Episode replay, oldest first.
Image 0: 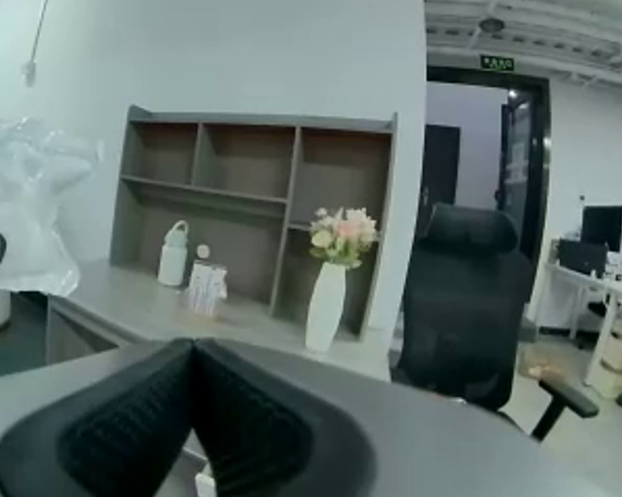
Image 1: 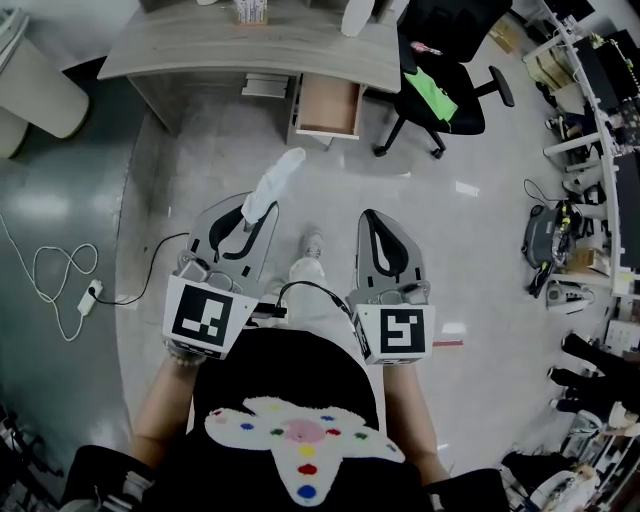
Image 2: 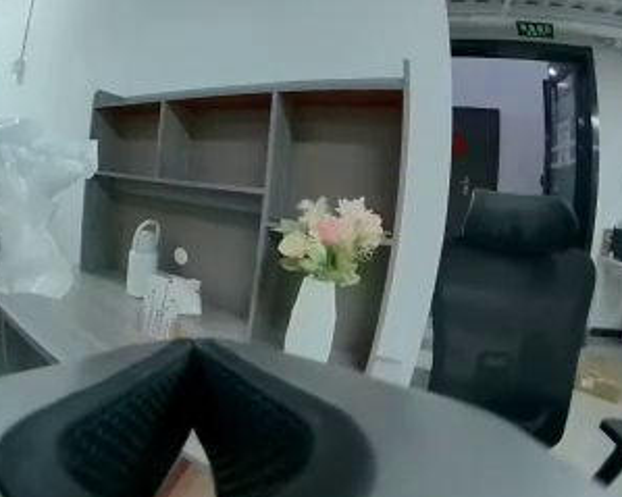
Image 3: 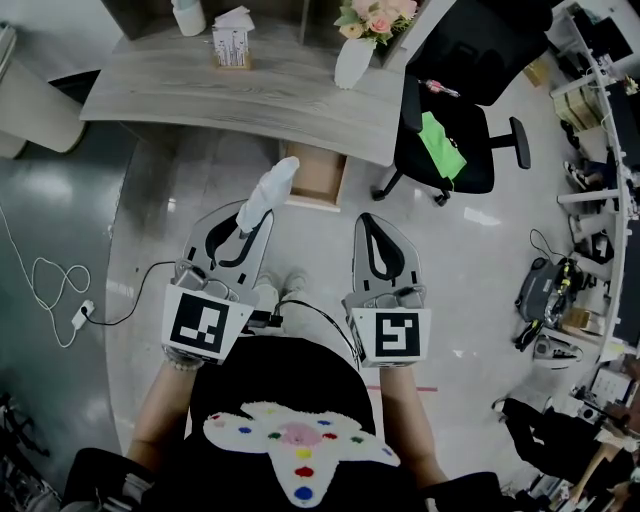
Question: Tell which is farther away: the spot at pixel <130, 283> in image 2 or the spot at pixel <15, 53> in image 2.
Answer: the spot at pixel <15, 53> in image 2

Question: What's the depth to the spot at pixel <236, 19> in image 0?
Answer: Roughly 92.5 cm from the viewpoint.

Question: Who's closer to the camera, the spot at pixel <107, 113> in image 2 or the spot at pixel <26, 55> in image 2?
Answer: The spot at pixel <107, 113> in image 2 is nearer.

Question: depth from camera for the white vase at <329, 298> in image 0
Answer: I'd say 76.0 cm.

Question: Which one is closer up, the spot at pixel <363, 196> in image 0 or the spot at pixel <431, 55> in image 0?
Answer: The spot at pixel <363, 196> in image 0 sits closer.

